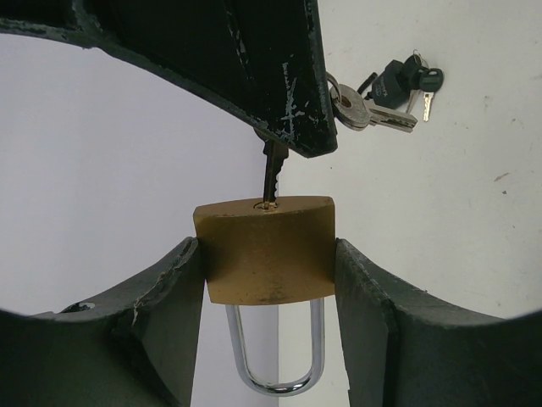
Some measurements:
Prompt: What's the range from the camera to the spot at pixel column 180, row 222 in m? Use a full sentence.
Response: The range from the camera to the spot at pixel column 180, row 222 is 0.675 m.

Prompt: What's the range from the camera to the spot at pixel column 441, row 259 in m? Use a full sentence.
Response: The range from the camera to the spot at pixel column 441, row 259 is 0.383 m.

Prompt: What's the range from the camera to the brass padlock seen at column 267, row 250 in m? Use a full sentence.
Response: The range from the camera to the brass padlock seen at column 267, row 250 is 0.125 m.

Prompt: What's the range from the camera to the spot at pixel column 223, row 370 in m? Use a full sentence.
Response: The range from the camera to the spot at pixel column 223, row 370 is 0.655 m.

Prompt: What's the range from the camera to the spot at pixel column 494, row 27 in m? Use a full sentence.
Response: The range from the camera to the spot at pixel column 494, row 27 is 0.357 m.

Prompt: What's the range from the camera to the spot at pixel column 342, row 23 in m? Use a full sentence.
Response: The range from the camera to the spot at pixel column 342, row 23 is 0.608 m.

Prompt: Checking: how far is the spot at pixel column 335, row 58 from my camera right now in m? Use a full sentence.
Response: Looking through the camera, the spot at pixel column 335, row 58 is about 0.615 m away.

